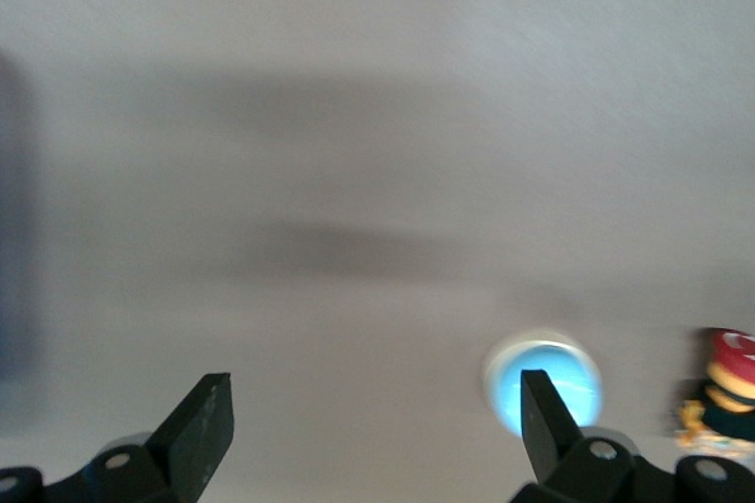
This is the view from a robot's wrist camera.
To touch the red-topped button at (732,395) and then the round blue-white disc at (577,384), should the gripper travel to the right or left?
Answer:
Left
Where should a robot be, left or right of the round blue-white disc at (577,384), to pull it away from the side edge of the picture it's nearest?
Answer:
Left
